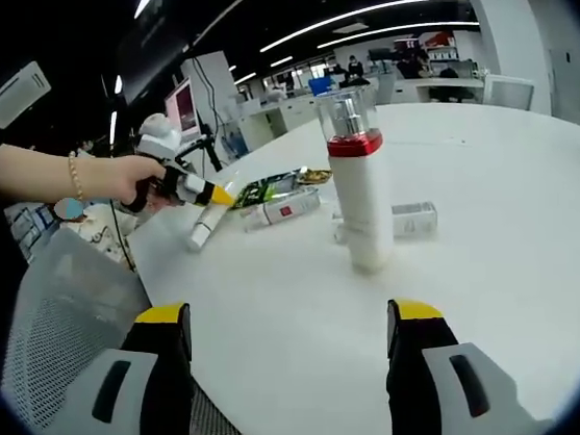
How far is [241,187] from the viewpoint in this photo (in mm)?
524

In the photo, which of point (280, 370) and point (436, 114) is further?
point (436, 114)

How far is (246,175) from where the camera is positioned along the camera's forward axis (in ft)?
1.96

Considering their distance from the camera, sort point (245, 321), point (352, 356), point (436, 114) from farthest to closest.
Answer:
point (436, 114) → point (245, 321) → point (352, 356)

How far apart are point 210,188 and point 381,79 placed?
2.24 metres

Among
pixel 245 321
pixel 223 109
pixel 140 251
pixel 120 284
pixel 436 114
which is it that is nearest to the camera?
pixel 245 321

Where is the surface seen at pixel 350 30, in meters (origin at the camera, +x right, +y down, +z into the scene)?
(1.610, -4.882, 4.063)

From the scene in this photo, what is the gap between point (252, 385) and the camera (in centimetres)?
14.1

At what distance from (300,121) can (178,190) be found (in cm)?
286.7

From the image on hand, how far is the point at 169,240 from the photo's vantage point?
414mm

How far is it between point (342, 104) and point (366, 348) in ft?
0.60

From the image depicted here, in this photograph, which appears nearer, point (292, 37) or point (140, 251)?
point (140, 251)

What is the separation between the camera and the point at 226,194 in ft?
1.18

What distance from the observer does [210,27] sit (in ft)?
8.67

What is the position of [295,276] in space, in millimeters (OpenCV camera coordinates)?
(6, 65, 236)

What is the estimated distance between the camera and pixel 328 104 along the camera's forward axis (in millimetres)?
146

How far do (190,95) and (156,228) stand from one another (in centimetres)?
50.3

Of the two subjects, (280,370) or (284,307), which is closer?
(280,370)

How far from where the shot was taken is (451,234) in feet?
0.65

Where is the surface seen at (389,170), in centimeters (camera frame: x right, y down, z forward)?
(18.2, -8.4, 36.4)

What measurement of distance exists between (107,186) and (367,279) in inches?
13.13

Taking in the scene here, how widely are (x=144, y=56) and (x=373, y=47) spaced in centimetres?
596.2

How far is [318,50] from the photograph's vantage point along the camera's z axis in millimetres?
4530
